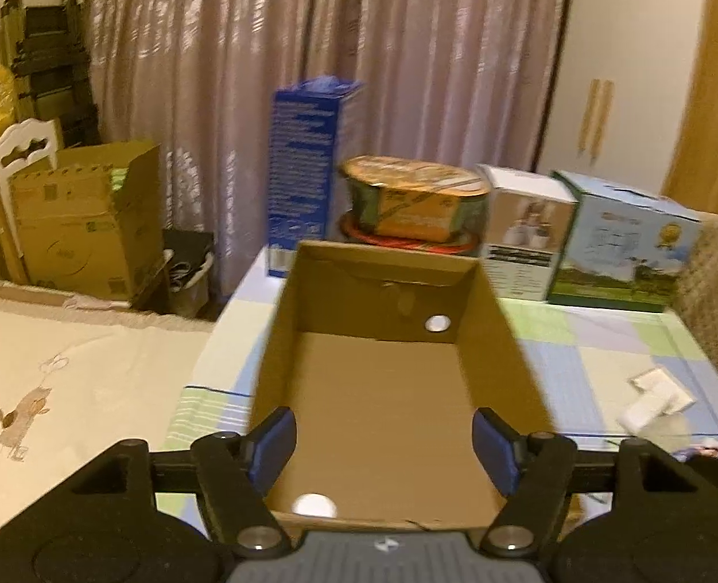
(1) How far is the round noodle bowl at 416,199 from me, looking through this camera (m)? Round it. Reply in plain English.
Solution: The depth of the round noodle bowl at 416,199 is 0.55m.
(2) Can you measure the pale blue box at 626,239 to the open brown cardboard box at 379,384 (m)? Round it. Reply in plain English.
Solution: distance from the pale blue box at 626,239 to the open brown cardboard box at 379,384 is roughly 0.47m
(3) How far back is the white box at 528,234 relative to the open brown cardboard box at 379,384, as seen by the camera (m)? Round it. Reply in plain English.
Solution: From the viewpoint, the white box at 528,234 is farther than the open brown cardboard box at 379,384 by approximately 0.13m.
(4) Okay, how far behind the pale blue box at 626,239 does the surface at 146,214 sit (m)? Round it. Reply in plain English.
Solution: The surface at 146,214 is more remote from the camera than the pale blue box at 626,239 by 0.52m.
(5) what is distance between the tall blue carton at 305,176 and the white box at 528,234
Report lengths in m. Round it. Reply in plain English.
Solution: As the crow flies, the tall blue carton at 305,176 to the white box at 528,234 is 0.34m.
(6) The surface at 369,415 vs the tall blue carton at 305,176: is the first one farther from the camera?
Solution: No.
